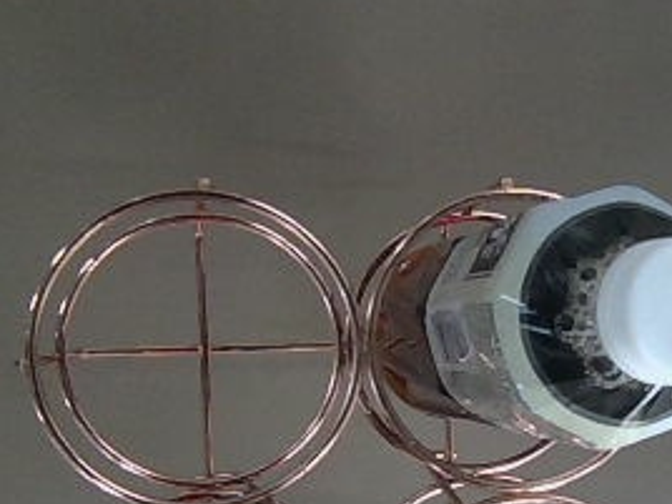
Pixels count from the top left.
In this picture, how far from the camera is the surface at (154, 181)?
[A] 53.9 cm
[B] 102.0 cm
A
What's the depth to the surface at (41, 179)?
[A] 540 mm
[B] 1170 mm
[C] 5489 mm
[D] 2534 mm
A
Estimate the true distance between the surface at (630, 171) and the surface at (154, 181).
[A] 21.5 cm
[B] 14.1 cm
A
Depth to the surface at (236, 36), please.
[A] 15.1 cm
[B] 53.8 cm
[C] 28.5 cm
B
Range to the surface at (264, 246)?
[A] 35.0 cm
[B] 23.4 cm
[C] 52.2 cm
C
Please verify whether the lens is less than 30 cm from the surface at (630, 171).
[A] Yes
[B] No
B
